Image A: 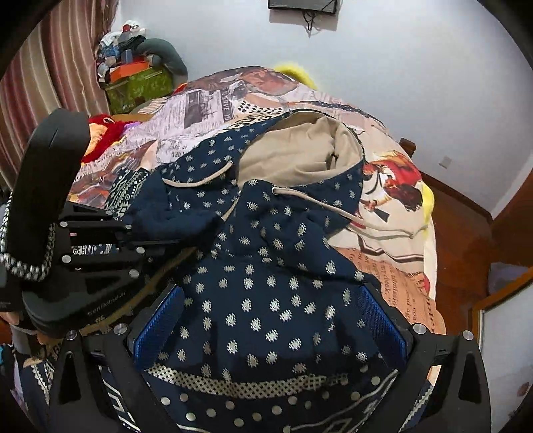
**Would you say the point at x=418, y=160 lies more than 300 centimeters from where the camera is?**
No.

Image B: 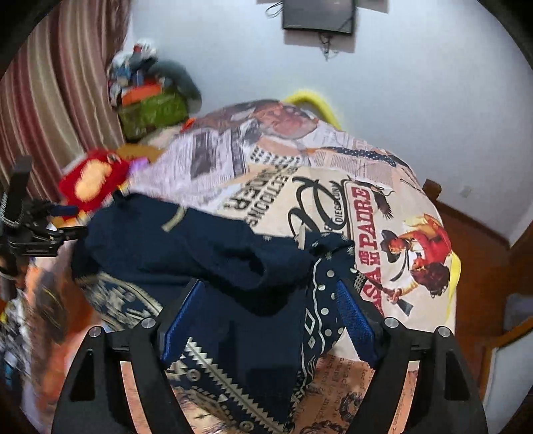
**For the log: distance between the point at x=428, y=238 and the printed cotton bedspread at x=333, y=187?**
20.8 centimeters.

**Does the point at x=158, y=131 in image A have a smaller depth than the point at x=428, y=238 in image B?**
No.

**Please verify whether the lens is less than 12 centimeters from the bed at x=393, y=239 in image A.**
No.

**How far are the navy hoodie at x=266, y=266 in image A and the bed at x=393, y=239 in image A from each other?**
21.1 centimeters.

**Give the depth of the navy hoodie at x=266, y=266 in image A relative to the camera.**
21.7 centimeters.

